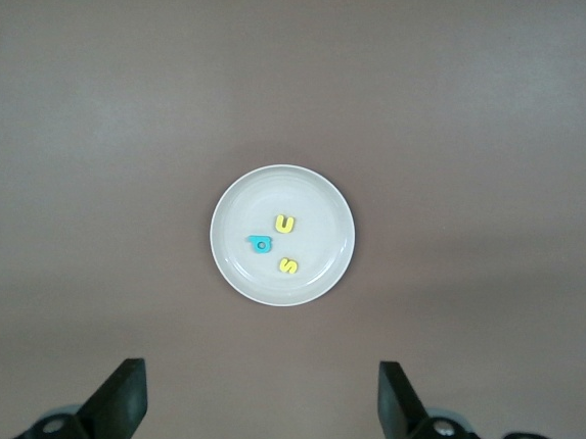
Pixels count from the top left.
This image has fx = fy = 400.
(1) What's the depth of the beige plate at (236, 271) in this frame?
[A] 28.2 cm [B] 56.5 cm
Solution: [B] 56.5 cm
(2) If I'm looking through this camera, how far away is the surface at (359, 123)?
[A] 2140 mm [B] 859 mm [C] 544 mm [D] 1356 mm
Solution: [C] 544 mm
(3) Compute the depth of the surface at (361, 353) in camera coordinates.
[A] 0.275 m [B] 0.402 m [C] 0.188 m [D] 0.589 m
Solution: [D] 0.589 m
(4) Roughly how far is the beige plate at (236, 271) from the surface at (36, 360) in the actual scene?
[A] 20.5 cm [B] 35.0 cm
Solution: [B] 35.0 cm
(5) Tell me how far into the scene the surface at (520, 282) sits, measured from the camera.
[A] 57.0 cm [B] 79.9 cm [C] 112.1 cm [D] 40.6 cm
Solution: [A] 57.0 cm
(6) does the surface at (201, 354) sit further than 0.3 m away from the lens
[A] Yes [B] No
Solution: [A] Yes
